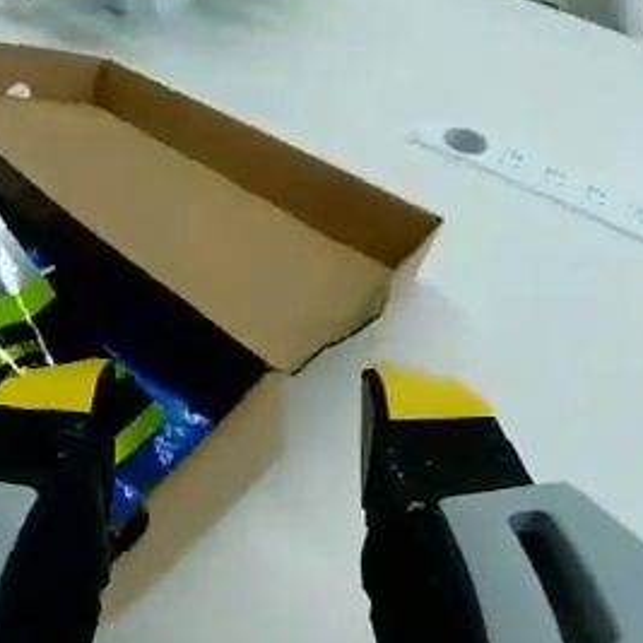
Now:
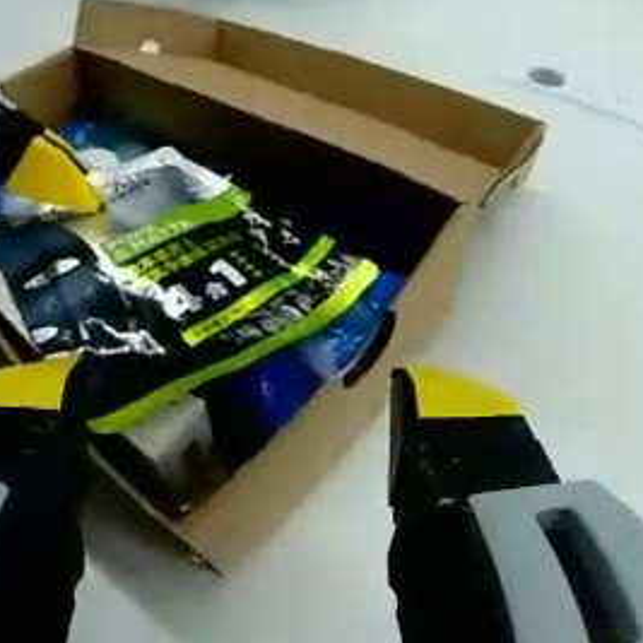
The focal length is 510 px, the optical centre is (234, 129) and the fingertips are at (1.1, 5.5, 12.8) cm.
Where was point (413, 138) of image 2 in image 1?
[292, 221]
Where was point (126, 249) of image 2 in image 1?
out of view
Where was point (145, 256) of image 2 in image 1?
out of view
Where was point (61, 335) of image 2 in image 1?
out of view
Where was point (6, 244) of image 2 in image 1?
out of view
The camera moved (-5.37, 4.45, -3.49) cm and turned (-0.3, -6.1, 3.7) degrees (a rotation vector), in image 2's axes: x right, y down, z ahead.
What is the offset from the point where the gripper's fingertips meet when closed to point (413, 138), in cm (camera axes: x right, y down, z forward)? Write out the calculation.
In image 1: (292, 221)
Lens distortion: small
Corrected for the turn = (292, 221) rotated by (0.3, 6.1, -3.7) degrees = (354, 214)
Disparity in y = 214 - 138 = 76 px
Pixels from centre = 214 - 129 = 85 px
Depth = (focal length * move down - pixels from centre * move ahead) / disparity = (510 * 4.45 - 85 * (-3.49)) / 76 = (2269.5 - (-296.65)) / 76 = 2566.15 / 76 = 33.8 cm
Right of the camera ≈ 12.4 cm
Down from the camera ≈ 0.6 cm
From the fingertips = (right, down, depth) - fingertips = (12.4, 0.6, 33.8) - (1.1, 5.5, 12.8) = (11.3, -4.9, 21.0) cm
If I closed now, would that point be between the fingertips? no
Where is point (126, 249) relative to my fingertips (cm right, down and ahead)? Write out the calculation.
In image 1: out of view, so can't triangulate
Depth by eye ≈ 20.9 cm
Right of the camera ≈ -4.6 cm
Down from the camera ≈ 5.1 cm
From the fingertips = (right, down, depth) - fingertips = (-4.6, 5.1, 20.9) - (1.1, 5.5, 12.8) = (-5.7, -0.4, 8.1) cm
If I closed now, would that point be between the fingertips? no
